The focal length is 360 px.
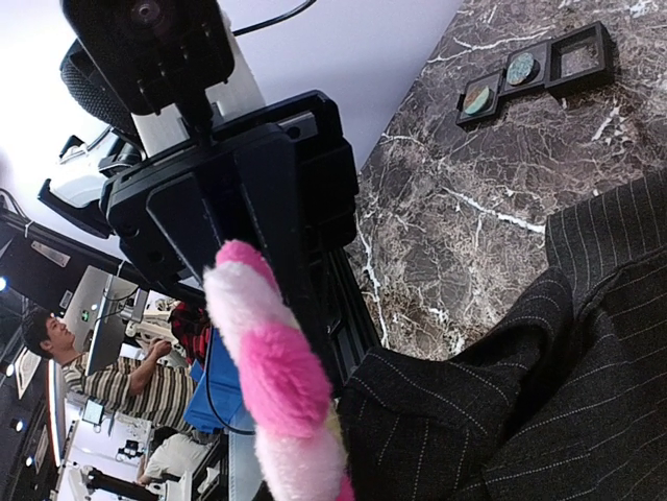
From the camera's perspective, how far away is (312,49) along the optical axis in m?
0.553

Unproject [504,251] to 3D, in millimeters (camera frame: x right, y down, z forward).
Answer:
(160, 0, 288)

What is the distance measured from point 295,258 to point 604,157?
0.885ft

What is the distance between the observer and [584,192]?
228 mm

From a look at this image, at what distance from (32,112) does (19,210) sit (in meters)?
0.237

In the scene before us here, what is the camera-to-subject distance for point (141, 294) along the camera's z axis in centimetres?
88.9

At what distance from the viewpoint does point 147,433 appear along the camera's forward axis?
2.750 m

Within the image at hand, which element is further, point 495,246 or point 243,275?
point 495,246

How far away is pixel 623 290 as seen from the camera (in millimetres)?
137

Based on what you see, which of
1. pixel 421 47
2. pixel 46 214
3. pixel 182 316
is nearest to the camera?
pixel 421 47

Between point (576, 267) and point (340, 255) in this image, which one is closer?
point (576, 267)

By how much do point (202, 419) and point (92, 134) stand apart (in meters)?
0.672

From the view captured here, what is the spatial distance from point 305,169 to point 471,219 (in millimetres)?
259

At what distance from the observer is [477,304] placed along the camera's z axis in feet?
0.974

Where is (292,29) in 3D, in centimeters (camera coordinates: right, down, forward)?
(-5.5, -38.0, 53.3)

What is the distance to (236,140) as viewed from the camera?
11.9cm

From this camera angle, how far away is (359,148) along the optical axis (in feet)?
2.133
